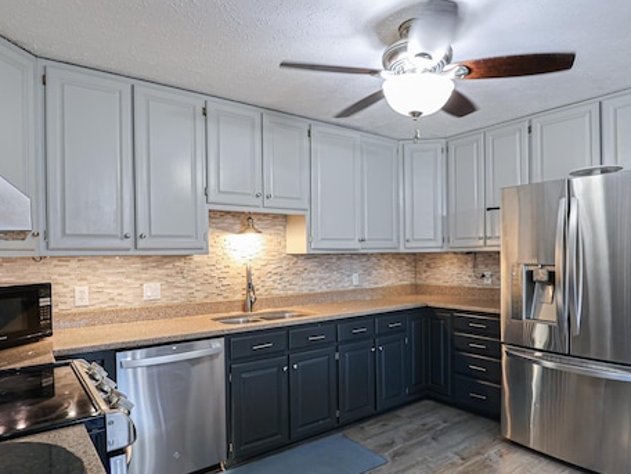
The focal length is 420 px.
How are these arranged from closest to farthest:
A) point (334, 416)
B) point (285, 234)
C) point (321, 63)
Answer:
point (321, 63) → point (334, 416) → point (285, 234)

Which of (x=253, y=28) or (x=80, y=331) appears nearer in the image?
(x=253, y=28)

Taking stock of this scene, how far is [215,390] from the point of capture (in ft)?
8.02

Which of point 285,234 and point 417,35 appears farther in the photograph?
point 285,234

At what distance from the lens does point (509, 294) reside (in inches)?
110

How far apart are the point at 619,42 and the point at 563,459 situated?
236 centimetres

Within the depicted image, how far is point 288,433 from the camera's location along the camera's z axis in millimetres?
2734

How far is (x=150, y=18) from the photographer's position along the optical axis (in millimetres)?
1894

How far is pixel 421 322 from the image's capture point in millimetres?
3593

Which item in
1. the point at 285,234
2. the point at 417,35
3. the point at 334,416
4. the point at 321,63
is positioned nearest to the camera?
the point at 417,35

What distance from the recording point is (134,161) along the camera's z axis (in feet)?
8.14

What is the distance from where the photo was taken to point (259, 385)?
2620 millimetres

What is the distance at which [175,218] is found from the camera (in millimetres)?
2617

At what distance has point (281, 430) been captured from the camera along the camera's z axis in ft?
8.86

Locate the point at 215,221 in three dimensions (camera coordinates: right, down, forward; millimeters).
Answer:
(-735, -110, 3100)

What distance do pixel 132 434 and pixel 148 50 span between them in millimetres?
1818

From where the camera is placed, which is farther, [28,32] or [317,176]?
[317,176]

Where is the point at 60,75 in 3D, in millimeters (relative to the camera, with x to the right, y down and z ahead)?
(-1336, -838, 2255)

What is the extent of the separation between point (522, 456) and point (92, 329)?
279cm

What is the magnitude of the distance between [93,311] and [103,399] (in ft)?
4.64

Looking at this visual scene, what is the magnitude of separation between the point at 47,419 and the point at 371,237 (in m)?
2.85

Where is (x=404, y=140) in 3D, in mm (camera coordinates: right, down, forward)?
(811, -865, 3881)

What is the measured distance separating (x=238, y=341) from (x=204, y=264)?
74cm
